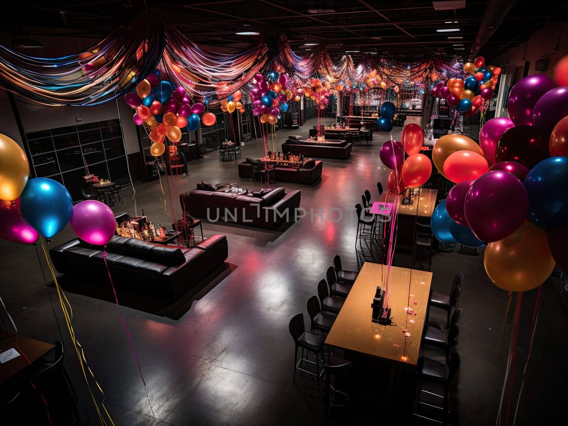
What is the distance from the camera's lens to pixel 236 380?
4065 millimetres

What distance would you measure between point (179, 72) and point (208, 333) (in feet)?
12.5

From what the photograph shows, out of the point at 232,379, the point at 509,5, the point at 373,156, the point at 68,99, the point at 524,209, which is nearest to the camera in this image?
the point at 524,209

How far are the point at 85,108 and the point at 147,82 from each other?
615 centimetres

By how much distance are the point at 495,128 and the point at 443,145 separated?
40 centimetres

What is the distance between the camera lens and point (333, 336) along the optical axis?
3638 mm

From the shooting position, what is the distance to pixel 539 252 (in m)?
2.01

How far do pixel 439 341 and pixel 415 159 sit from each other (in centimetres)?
220

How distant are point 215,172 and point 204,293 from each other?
8.25 meters

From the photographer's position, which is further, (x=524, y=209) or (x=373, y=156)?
(x=373, y=156)

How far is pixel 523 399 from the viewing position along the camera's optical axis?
3.67 m

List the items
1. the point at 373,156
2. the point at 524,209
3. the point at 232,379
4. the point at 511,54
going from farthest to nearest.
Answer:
1. the point at 373,156
2. the point at 511,54
3. the point at 232,379
4. the point at 524,209

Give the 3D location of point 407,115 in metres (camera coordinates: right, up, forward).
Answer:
(8.94, 7.02, 24.43)

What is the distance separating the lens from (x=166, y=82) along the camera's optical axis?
19.2ft

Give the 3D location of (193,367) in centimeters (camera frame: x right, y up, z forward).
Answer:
(-112, -191, 429)

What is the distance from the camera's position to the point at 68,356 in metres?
4.53

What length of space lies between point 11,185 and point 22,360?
2.02 meters

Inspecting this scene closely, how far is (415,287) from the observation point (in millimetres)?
4431

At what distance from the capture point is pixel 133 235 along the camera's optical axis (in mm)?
6827

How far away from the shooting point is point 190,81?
5.45m

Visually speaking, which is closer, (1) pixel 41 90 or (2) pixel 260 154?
(1) pixel 41 90

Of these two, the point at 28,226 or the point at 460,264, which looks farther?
the point at 460,264

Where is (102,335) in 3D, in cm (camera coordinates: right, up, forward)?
(-254, -172, 491)
